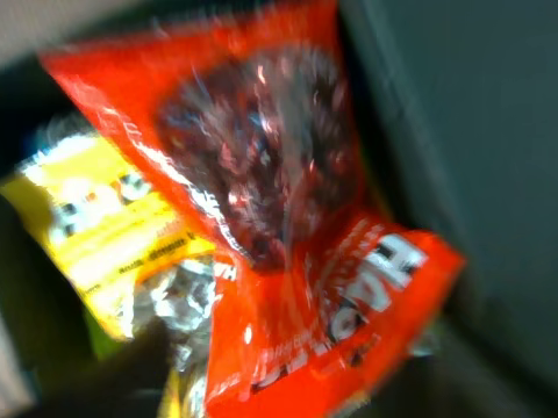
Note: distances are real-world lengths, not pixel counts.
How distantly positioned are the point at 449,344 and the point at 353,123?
0.101 m

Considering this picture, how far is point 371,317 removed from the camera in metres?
0.133

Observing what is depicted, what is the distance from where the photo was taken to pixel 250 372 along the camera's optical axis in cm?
14.2

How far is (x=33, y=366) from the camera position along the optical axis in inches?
6.45

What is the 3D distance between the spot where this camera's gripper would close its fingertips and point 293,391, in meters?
0.054

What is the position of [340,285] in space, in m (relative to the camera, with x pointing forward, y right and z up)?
(0.139, 0.023, -0.028)

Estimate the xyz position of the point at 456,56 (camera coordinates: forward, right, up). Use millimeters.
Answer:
(139, 68, 58)

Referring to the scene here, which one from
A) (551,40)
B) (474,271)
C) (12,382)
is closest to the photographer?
(474,271)

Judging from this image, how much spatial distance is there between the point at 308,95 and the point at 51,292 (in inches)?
6.07

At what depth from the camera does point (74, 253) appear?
179 millimetres

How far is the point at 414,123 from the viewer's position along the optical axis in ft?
0.435

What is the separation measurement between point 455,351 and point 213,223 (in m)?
0.090

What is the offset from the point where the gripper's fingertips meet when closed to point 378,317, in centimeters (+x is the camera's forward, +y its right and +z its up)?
(3.7, 3.0, -0.4)

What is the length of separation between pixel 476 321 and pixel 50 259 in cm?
19.6

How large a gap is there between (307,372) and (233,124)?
94 mm

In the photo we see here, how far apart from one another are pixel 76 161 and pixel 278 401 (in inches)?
5.43

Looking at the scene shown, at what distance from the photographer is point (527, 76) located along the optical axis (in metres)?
0.148

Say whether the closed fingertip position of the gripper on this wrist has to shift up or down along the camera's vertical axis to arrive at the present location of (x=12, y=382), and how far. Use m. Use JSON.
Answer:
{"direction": "down", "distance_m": 0.079}

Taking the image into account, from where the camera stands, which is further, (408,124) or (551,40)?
(551,40)

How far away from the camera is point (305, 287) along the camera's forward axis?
0.139m

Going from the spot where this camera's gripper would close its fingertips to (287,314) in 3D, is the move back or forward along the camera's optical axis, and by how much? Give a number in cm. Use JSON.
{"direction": "forward", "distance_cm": 4.4}

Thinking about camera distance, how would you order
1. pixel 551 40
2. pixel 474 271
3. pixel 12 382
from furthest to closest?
pixel 12 382 → pixel 551 40 → pixel 474 271

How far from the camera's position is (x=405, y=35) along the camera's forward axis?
134 mm

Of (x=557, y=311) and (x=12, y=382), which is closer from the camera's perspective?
(x=557, y=311)

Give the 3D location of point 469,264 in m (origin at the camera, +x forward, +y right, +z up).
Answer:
(0.132, 0.068, -0.020)

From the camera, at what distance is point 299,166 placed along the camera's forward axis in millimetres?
139

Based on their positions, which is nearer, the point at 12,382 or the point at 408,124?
the point at 408,124
